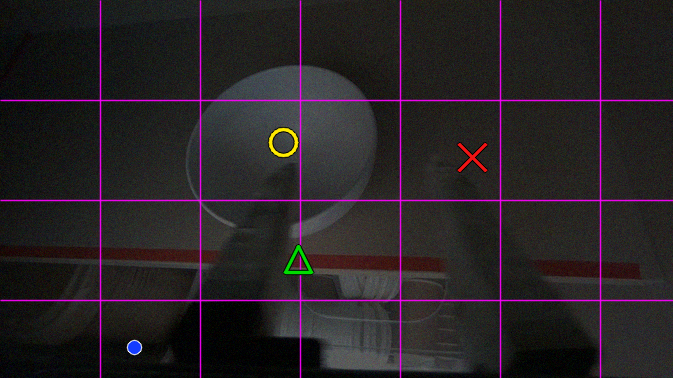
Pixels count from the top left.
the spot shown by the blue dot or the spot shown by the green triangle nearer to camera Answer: The spot shown by the green triangle
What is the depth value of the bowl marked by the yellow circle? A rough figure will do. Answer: 259 mm
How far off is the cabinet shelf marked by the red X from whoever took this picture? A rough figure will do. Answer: 252 mm
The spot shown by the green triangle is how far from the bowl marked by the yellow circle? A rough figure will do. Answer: 89 mm
